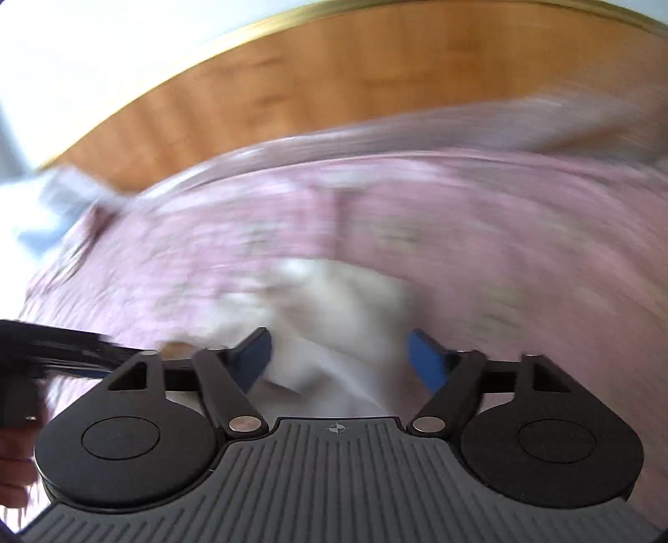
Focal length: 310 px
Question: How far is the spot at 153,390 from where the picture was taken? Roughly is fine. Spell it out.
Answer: Sixty-three millimetres.

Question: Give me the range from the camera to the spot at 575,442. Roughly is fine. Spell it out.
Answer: Forty-five millimetres.

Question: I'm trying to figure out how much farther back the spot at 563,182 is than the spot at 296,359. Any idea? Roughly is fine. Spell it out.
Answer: Fifty-four millimetres.

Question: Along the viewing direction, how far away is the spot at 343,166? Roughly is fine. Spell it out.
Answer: Three hundred forty-four millimetres.

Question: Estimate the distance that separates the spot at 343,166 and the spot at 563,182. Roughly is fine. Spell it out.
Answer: Two hundred forty-five millimetres.

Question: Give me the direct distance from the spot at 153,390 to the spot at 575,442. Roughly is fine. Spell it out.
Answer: Ninety-nine millimetres.

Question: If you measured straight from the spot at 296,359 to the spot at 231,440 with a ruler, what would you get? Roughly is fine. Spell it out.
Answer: One hundred forty millimetres.

